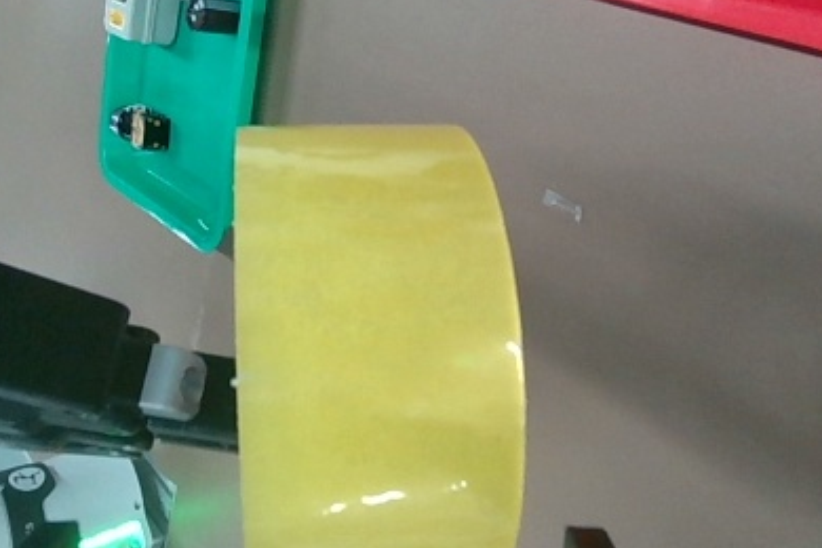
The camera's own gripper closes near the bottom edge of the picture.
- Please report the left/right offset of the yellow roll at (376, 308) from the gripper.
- Estimate: 9 millimetres right.
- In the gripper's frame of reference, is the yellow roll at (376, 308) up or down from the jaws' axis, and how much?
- 53 millimetres up in the wrist view.
